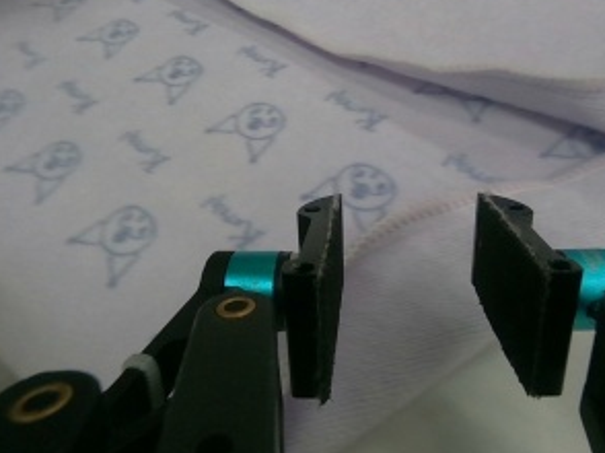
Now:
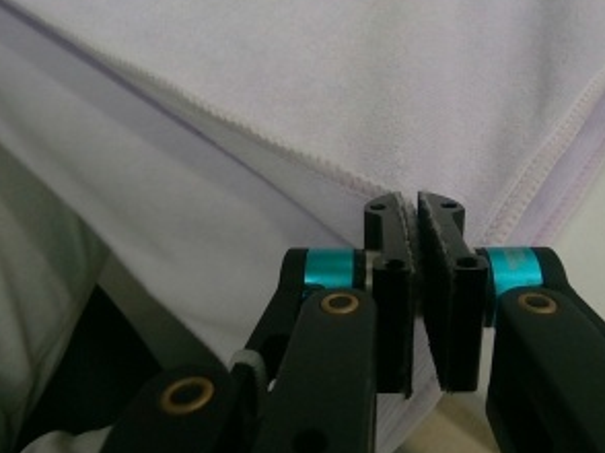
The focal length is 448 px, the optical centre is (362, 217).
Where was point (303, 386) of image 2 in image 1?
on the gripper
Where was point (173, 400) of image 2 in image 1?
on the gripper
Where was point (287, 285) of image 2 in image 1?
on the gripper
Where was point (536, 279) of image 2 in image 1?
on the gripper
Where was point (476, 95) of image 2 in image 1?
hidden
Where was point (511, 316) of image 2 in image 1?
on the gripper
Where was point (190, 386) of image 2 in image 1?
on the gripper
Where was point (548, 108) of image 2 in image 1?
out of view
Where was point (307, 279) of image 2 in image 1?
on the gripper
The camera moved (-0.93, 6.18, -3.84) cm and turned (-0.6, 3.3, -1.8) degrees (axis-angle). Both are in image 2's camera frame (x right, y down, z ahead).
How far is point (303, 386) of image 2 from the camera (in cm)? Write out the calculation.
Match in image 1: it moves with the camera, so can't triangulate
Depth ≈ 5.4 cm
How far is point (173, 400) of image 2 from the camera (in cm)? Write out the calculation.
Match in image 1: it moves with the camera, so can't triangulate
Depth ≈ 5.4 cm
